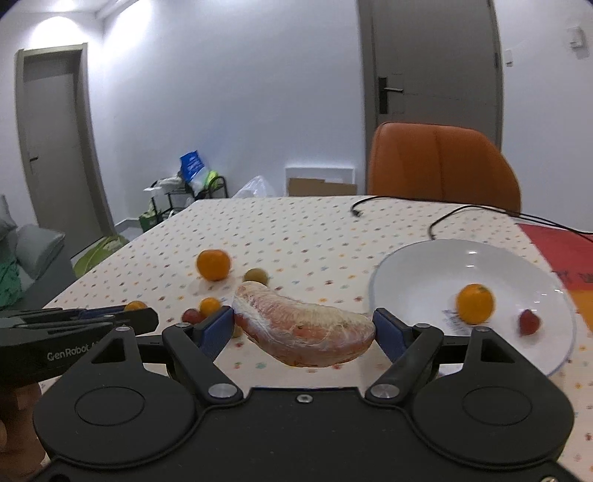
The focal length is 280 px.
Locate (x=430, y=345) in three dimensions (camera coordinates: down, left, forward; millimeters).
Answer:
(32, -40, 77)

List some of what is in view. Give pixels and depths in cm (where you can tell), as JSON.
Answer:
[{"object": "red fruit", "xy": [529, 322], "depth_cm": 18.3}, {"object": "peeled pomelo segment", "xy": [304, 332], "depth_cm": 11.6}, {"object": "red mat", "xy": [560, 245]}, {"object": "white plate", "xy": [415, 267], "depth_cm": 28.0}]

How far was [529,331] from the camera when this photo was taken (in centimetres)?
18.2

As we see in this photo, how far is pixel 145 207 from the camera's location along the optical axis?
2.317 metres

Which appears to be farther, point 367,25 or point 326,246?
point 367,25

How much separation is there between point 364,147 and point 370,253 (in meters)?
1.435

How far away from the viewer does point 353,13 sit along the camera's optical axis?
1.227m

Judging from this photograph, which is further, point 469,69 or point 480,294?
point 469,69

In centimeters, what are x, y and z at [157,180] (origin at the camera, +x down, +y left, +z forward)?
(-56.5, 128.5, 212.7)

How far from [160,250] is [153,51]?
2.211m

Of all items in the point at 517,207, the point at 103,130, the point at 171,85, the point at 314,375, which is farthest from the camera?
the point at 103,130

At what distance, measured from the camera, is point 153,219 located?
2051 mm

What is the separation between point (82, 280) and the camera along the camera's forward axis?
1.084 feet

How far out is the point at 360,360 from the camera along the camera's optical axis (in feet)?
0.679

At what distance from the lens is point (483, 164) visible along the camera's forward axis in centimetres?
62.3

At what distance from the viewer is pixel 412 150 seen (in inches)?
24.48

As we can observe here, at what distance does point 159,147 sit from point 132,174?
0.493 metres
